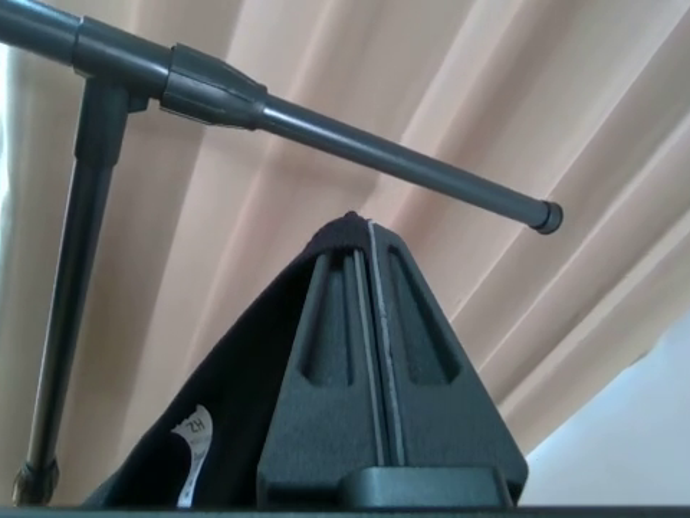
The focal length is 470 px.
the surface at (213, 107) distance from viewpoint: 22.3 cm
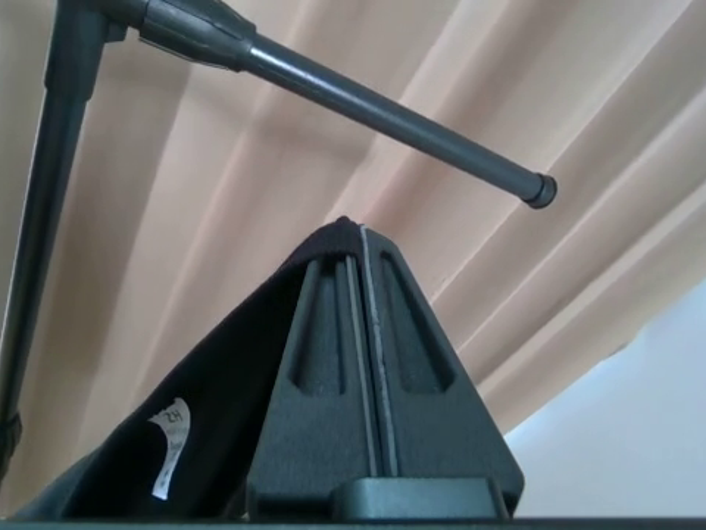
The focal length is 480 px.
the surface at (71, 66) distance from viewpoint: 20.9 cm
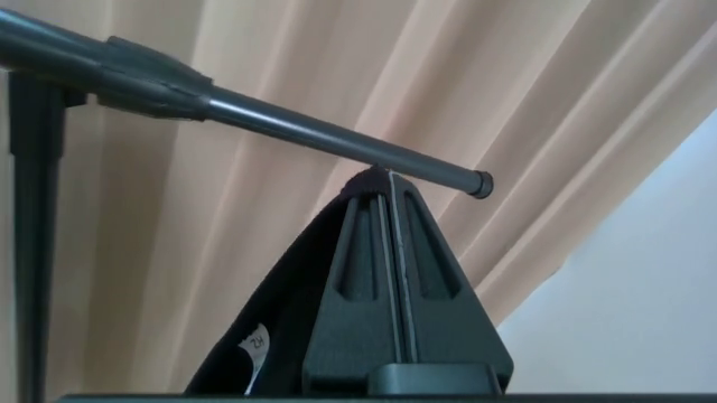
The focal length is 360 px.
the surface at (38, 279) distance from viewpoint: 22.0 cm
